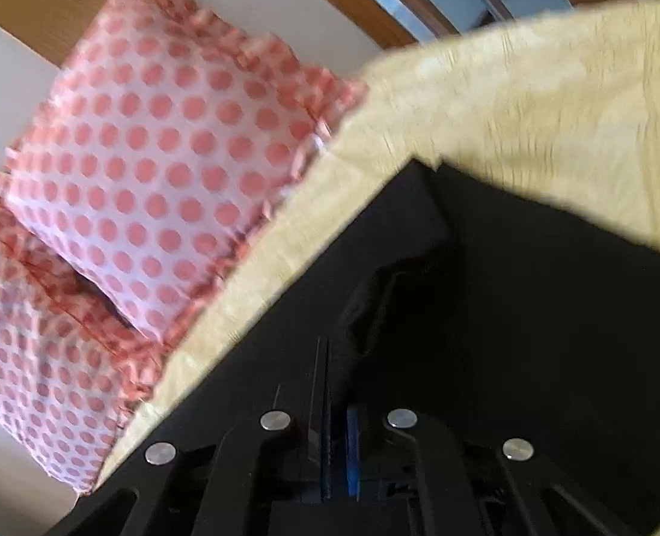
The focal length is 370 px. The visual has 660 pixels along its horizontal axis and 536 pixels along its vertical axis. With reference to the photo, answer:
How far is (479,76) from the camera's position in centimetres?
21.1

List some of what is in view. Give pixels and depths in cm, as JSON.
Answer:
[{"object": "pants", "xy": [579, 295], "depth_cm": 10.0}, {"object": "yellow bedspread", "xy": [639, 103], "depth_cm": 10.0}]

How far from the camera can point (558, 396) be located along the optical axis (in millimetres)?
91

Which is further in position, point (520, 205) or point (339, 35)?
point (339, 35)

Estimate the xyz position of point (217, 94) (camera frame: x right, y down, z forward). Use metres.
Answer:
(-0.128, -0.194, 0.370)

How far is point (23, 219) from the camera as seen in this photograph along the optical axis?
415mm

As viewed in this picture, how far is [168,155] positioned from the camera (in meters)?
0.373

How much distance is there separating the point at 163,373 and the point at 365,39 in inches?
24.20

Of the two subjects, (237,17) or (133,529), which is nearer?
(133,529)

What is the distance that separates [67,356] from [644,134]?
0.685m

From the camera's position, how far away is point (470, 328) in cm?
12.7

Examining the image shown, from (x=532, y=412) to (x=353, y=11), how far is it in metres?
0.655

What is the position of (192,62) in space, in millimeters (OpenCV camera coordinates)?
(-163, -239, 364)

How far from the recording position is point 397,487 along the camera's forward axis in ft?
0.215

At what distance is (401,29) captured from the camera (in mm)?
558

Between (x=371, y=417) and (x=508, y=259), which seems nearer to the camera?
(x=371, y=417)

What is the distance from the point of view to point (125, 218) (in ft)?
1.272
